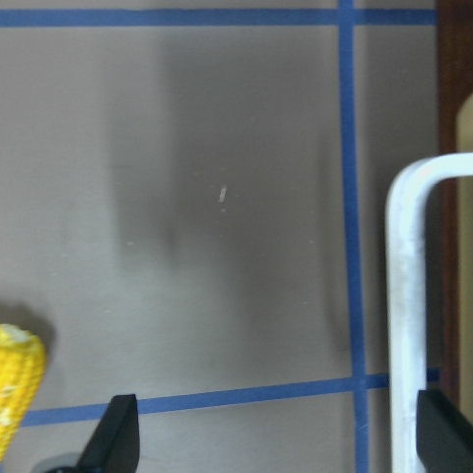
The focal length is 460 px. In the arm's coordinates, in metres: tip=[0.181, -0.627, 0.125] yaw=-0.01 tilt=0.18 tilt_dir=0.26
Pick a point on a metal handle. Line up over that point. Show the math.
Metal handle: pixel (409, 296)
Spot straight below the gripper: (223, 314)
Offset right in the picture ≈ 0.067 m
Offset up in the picture ≈ 0.030 m
Picture right, in the arm's axes = (cos(yaw), sin(yaw)) = (cos(-0.01), sin(-0.01)) = (1.000, -0.010)
Picture up, in the arm's axes = (-sin(yaw), cos(yaw)) = (0.010, 1.000)
Move = offset right × picture right + offset up × picture up = 0.067 × (1.000, -0.010) + 0.030 × (0.010, 1.000) = (0.067, 0.029) m
Goal = tip + move = (0.181, -0.627) + (0.067, 0.029) = (0.248, -0.598) m
Distance to move = √(0.067² + 0.029²) = 0.073 m
Already lined up (within 0.02 m)? 0.073 ≥ 0.02, so no
